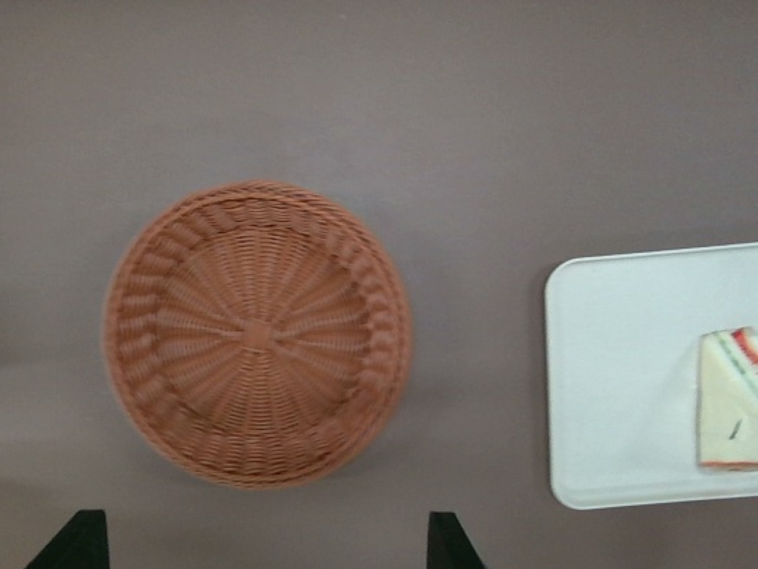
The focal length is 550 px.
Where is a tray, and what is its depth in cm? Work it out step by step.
Position in the image: (628, 316)
Opposite edges: (650, 253), (658, 502)
Apparent size = sqrt((658 - 650)^2 + (502 - 253)^2) = 249 px
Physical size ≈ 26.5 cm
Distance from the camera = focal length * physical size / apparent size = 550 * 26.5 / 249 = 58.5 cm
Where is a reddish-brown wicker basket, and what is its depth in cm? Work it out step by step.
Position in the image: (257, 336)
Opposite edges: (159, 218), (357, 452)
Apparent size = sqrt((357 - 159)^2 + (452 - 218)^2) = 307 px
Physical size ≈ 28.8 cm
Distance from the camera = focal length * physical size / apparent size = 550 * 28.8 / 307 = 51.6 cm
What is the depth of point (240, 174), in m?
0.551
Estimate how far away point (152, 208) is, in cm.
55.7
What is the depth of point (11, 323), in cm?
57.6
